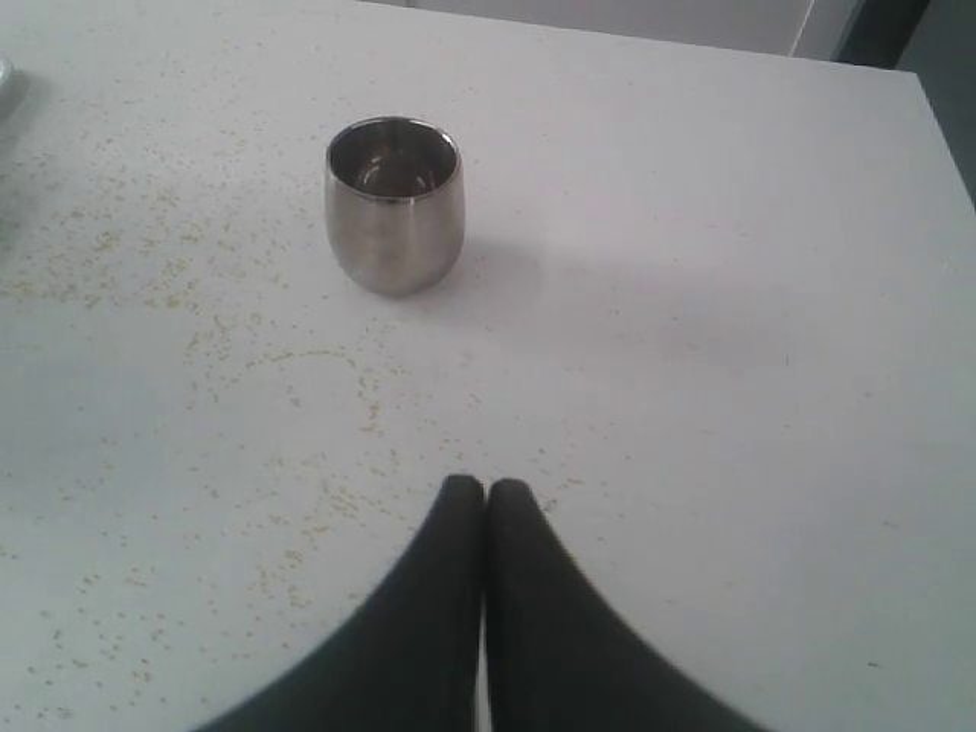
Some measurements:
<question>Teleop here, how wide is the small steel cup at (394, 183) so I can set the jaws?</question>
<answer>7 centimetres</answer>
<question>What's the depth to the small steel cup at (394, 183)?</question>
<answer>41 centimetres</answer>
